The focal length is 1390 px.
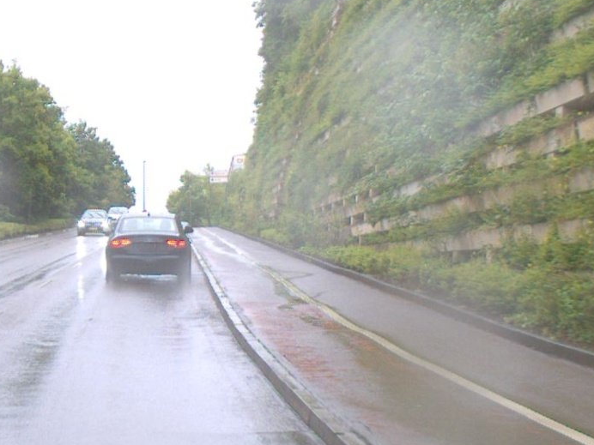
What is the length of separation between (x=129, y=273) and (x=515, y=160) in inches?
359

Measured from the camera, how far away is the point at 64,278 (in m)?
28.5

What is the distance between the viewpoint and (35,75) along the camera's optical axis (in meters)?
70.5

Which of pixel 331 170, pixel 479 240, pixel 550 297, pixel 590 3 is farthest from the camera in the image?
pixel 331 170

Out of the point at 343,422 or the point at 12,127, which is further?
the point at 12,127

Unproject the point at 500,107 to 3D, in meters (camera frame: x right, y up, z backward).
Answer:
(3.10, 1.70, -22.03)

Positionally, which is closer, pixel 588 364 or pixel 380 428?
pixel 380 428

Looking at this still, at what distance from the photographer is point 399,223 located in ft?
98.3

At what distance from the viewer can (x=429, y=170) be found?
27.7 meters

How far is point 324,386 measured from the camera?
11.3 metres

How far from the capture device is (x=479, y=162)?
73.7 ft

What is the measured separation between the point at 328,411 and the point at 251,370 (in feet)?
10.7

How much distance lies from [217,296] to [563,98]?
7.04m

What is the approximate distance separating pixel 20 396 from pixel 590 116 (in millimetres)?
9181

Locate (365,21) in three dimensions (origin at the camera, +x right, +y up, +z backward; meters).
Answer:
(2.23, 6.34, -46.58)

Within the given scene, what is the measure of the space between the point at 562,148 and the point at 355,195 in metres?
15.9

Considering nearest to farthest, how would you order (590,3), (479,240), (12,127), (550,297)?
(550,297) < (590,3) < (479,240) < (12,127)

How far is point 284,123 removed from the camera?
232 feet

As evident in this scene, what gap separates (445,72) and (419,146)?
104 inches

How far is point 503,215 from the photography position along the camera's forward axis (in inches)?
817

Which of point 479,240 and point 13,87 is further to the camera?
point 13,87

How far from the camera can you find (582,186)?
17.0 meters

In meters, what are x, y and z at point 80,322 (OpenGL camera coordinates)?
(-2.83, -1.26, -17.98)
